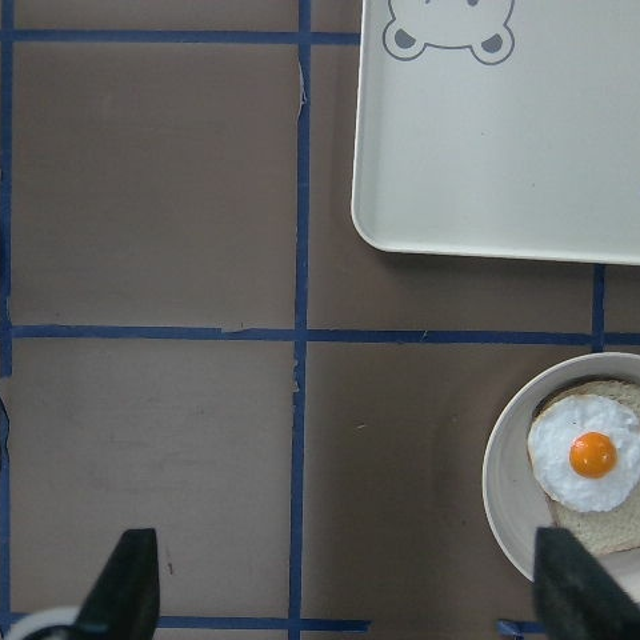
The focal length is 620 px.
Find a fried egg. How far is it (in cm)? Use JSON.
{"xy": [587, 443], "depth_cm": 47.2}
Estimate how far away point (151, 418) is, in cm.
50.6
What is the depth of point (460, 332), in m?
0.502
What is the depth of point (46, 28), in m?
0.498
